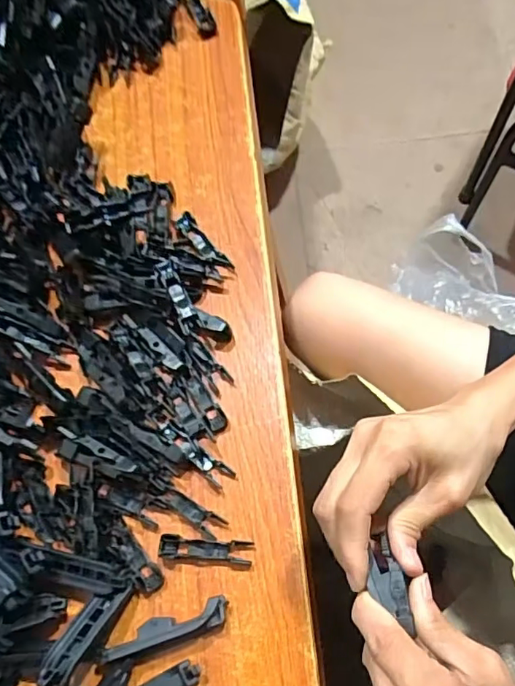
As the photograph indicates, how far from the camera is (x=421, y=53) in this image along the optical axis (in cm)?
141.1

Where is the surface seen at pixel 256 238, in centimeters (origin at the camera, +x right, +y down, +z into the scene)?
(0.5, -6.2, 41.0)

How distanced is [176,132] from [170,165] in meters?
0.031

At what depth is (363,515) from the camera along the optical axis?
228 millimetres

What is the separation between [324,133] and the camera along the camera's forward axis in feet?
4.143

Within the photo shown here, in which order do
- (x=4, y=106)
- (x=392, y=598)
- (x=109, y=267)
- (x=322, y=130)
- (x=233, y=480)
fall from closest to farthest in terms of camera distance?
(x=392, y=598) → (x=233, y=480) → (x=109, y=267) → (x=4, y=106) → (x=322, y=130)

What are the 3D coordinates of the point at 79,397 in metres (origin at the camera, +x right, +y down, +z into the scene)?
(-0.106, 0.043, 0.368)

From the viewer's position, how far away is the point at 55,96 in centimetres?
46.6

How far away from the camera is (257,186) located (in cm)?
43.5

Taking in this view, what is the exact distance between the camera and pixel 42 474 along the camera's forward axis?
1.166ft

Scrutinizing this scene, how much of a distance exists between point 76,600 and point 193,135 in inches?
13.22

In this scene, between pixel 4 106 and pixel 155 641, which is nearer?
pixel 155 641

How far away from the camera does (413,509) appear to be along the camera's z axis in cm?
24.3

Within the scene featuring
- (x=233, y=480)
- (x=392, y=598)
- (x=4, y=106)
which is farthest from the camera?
(x=4, y=106)

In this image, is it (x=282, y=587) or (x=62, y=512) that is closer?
(x=282, y=587)

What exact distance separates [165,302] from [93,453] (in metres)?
0.103

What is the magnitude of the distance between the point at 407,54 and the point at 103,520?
4.570 feet

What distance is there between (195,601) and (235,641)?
0.034 m

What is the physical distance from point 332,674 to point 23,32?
680mm

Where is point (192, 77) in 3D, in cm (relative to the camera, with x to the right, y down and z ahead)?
(-3.8, -18.1, 49.2)

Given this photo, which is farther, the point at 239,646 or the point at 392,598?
the point at 239,646

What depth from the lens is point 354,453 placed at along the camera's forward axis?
0.824 ft

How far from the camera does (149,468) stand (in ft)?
1.089
